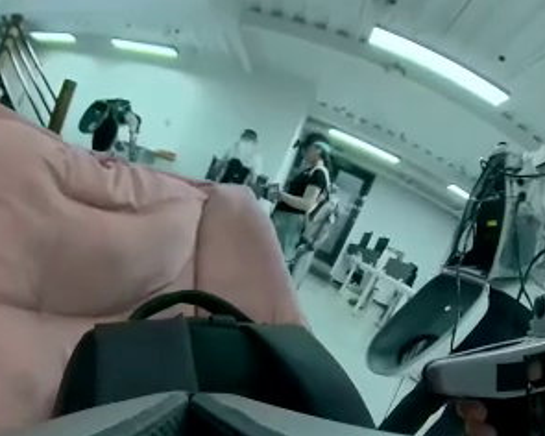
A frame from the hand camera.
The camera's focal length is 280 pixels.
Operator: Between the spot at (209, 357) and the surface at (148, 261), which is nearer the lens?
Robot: the spot at (209, 357)
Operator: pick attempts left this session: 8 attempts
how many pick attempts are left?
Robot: 8 attempts
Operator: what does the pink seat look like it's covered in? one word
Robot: Fabric
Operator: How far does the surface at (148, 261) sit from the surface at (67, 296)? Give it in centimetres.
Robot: roughly 11.4 cm
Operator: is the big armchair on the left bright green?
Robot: No, the armchair on the left is pink.
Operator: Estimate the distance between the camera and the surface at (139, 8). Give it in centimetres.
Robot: roughly 308.2 cm
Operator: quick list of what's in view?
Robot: armchair, black bag-like object, people, desks, ceiling lights, robotic equipment, gripper
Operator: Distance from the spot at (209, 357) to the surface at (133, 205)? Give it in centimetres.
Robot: roughly 21.8 cm
